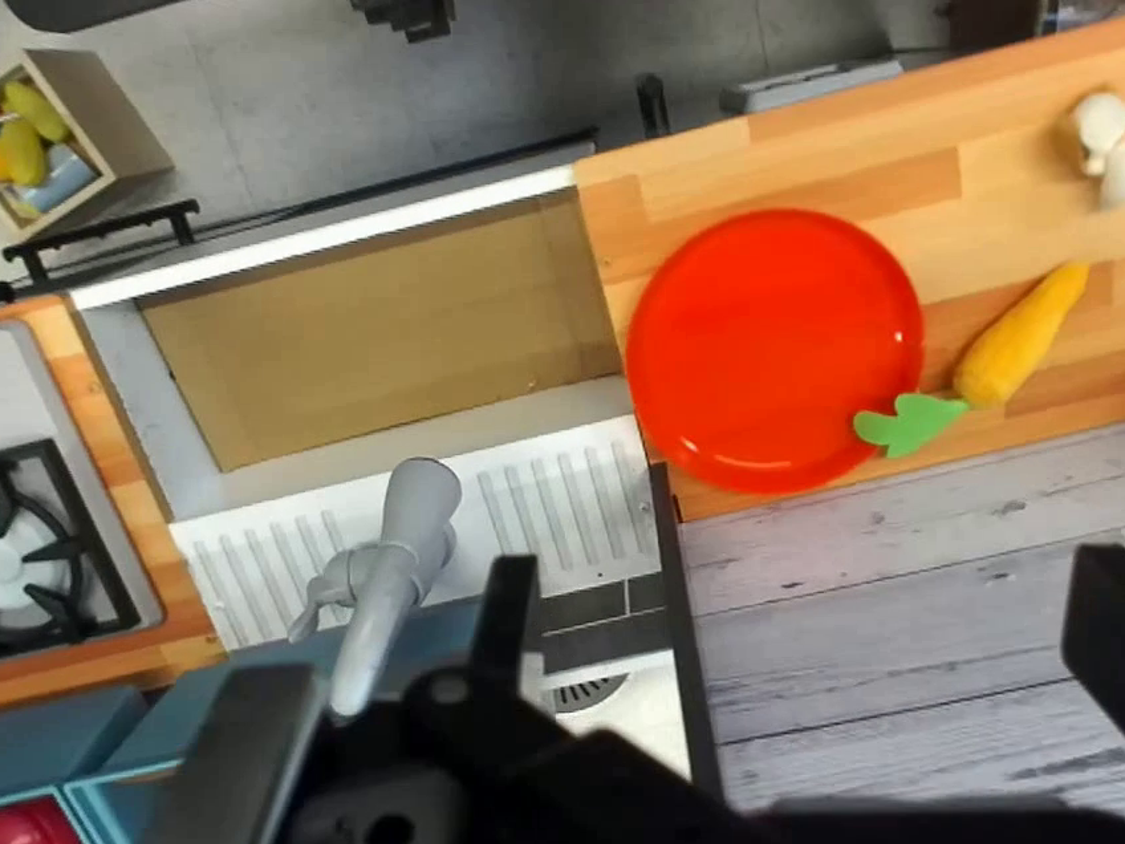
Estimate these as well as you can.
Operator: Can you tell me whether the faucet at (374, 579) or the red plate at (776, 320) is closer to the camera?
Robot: Pretty sure it's the faucet.
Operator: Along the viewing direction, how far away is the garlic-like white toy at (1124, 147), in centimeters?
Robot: It's about 54.3 cm away.
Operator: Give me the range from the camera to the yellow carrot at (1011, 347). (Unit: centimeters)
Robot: Estimated at 58.1 cm.
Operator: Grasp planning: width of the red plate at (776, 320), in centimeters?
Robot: Roughly 18.0 cm.
